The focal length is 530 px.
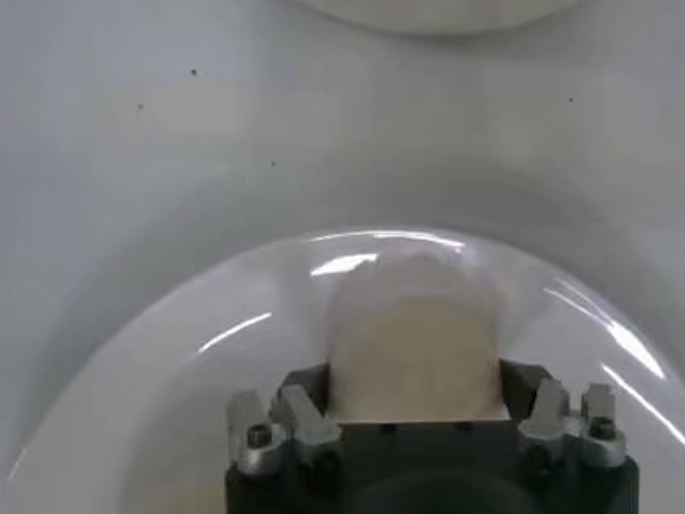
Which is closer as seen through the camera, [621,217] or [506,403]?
[506,403]

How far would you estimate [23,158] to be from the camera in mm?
268

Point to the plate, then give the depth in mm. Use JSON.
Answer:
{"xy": [178, 375], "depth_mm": 237}

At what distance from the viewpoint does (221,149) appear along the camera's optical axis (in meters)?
0.266

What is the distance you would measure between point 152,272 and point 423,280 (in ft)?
0.417

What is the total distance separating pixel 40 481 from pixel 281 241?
13.5 cm

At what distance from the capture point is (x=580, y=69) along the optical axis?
0.882ft

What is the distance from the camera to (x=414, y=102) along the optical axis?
268 mm

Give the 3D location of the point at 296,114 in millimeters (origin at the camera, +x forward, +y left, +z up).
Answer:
(268, 22, 71)

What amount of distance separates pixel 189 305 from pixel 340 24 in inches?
6.26

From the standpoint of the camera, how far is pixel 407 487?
0.411ft

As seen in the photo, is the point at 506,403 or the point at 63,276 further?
the point at 63,276

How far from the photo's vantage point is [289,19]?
0.275m

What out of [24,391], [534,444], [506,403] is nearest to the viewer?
[534,444]

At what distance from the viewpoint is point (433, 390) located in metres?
0.216

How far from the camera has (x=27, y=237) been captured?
262 millimetres

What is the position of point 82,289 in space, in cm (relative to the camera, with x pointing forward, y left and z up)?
(25.8, 11.9, -1.5)

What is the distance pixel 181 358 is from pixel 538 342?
0.161m
